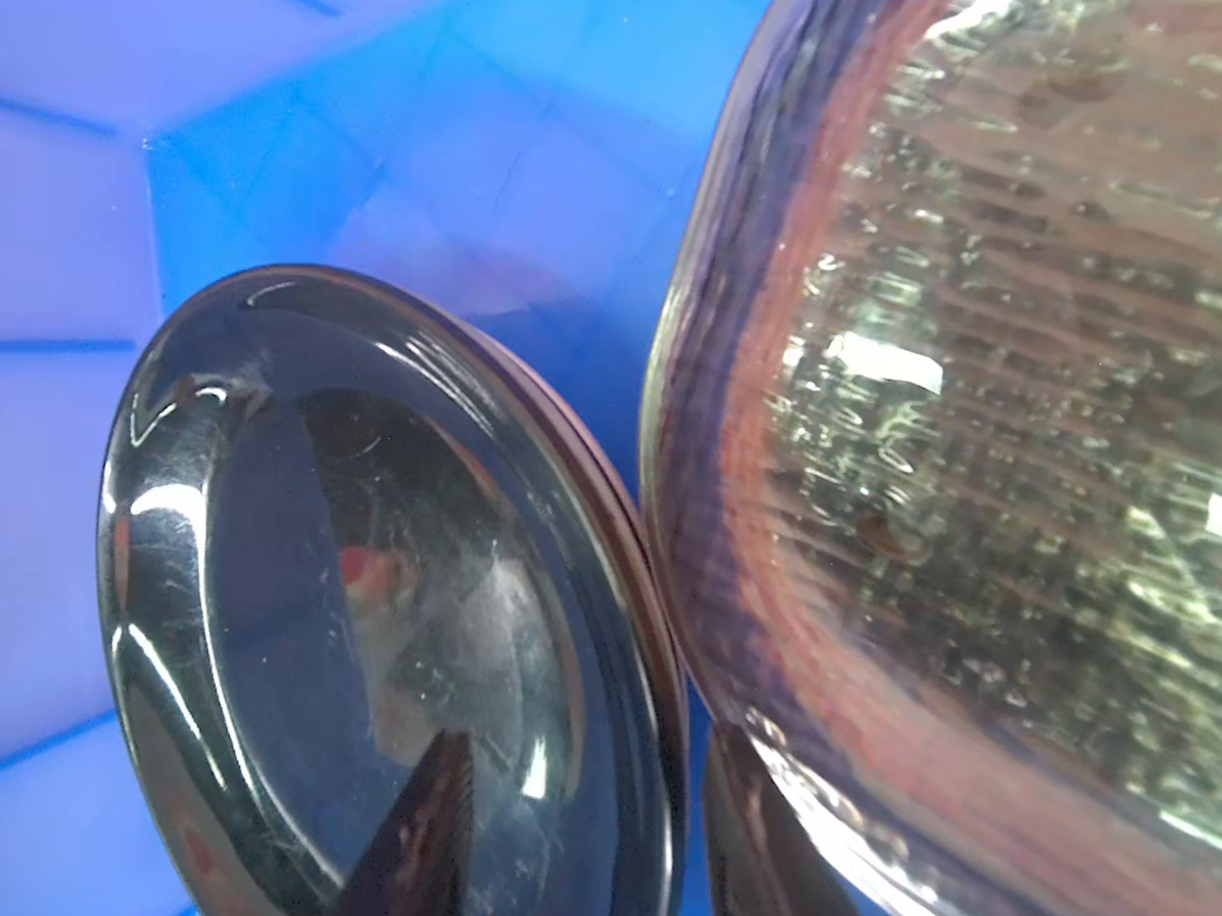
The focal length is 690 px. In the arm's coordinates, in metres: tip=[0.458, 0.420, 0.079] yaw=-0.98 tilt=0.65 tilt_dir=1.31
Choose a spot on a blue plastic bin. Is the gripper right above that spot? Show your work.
Blue plastic bin: at (64, 50)
Spot straight below the gripper: (601, 737)
Gap right in the image ≈ -0.139 m
Gap up in the image ≈ 0.123 m
Image right, in the arm's axes = (cos(yaw), sin(yaw)) = (cos(-0.98), sin(-0.98)) = (0.557, -0.830)
Image up, in the arm's axes = (-sin(yaw), cos(yaw)) = (0.830, 0.557)
Move = gap right * image right + gap up * image up = -0.139 * (0.557, -0.830) + 0.123 * (0.830, 0.557) = (0.025, 0.184) m
New position = tip + move = (0.458, 0.420) + (0.025, 0.184) = (0.483, 0.604) m
Length of the move = sqrt(0.025^2 + 0.184^2) = 0.186 m
Lined up (within 0.02 m)? 0.186 >= 0.02, so no
